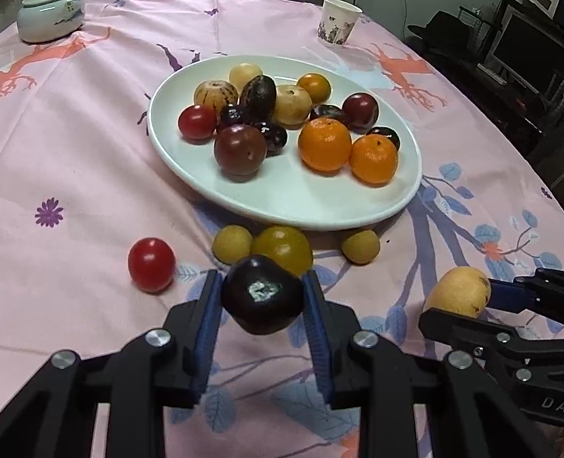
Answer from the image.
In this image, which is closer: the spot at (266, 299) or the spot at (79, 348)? The spot at (266, 299).
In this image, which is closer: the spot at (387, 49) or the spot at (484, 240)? The spot at (484, 240).
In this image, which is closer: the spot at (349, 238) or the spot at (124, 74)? The spot at (349, 238).
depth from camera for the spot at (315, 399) 16.4 cm.
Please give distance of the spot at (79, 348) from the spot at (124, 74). 30.8 cm.
